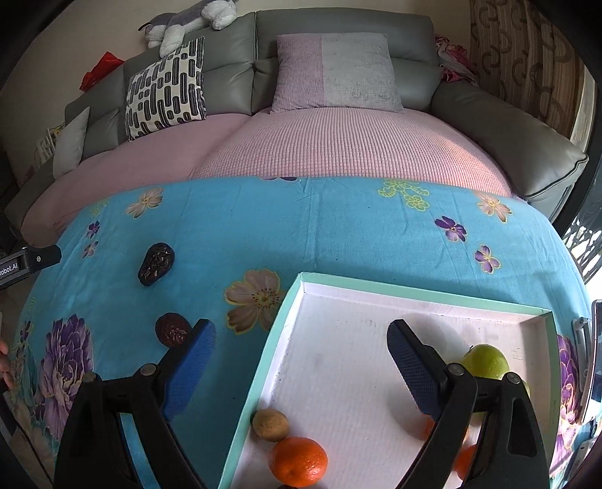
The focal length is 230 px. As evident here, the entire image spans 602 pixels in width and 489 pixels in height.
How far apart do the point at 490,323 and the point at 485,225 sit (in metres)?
0.162

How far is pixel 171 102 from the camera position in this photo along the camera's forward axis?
601 millimetres

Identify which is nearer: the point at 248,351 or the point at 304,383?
the point at 304,383

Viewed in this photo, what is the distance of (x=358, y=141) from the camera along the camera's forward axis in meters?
0.409

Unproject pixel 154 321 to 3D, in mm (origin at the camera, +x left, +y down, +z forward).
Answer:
(157, 67, 205)

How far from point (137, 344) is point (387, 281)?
10.57 inches

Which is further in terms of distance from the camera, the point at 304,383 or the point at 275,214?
the point at 275,214

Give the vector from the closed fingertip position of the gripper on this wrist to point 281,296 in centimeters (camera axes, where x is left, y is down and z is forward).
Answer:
(1.9, 0.0, 9.0)

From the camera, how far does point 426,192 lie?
0.993ft

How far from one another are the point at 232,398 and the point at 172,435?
0.135 m

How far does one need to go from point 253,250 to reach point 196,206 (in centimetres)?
13.9

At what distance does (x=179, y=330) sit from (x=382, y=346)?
0.174 meters

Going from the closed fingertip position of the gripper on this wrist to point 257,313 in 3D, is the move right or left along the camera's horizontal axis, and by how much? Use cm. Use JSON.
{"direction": "left", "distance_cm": 4.1}

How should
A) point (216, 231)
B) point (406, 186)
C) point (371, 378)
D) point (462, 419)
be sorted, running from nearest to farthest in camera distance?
point (462, 419) → point (371, 378) → point (216, 231) → point (406, 186)

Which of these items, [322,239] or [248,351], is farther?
[322,239]

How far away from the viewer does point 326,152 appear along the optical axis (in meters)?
0.398

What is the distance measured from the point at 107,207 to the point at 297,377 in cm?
49.4

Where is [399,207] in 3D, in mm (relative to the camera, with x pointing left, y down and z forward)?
(-134, -69, 285)

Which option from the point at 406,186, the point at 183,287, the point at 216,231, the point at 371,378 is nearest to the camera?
the point at 371,378

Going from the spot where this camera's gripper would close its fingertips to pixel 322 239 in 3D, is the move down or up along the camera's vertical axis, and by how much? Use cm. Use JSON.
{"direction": "up", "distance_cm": 5.8}

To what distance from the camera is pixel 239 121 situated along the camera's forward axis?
732mm

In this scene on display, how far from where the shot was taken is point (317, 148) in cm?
40.8

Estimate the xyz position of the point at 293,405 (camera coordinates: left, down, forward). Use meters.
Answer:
(0.005, 0.113, 0.152)

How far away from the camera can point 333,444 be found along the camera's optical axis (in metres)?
0.129

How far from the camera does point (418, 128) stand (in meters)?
0.455

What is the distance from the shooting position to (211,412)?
149mm

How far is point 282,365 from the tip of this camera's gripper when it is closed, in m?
0.068
